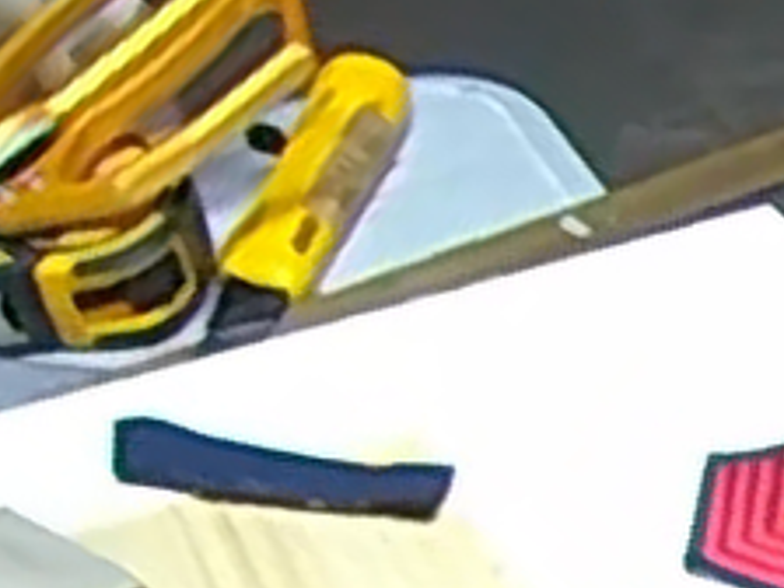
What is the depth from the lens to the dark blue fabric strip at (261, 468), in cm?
60.5
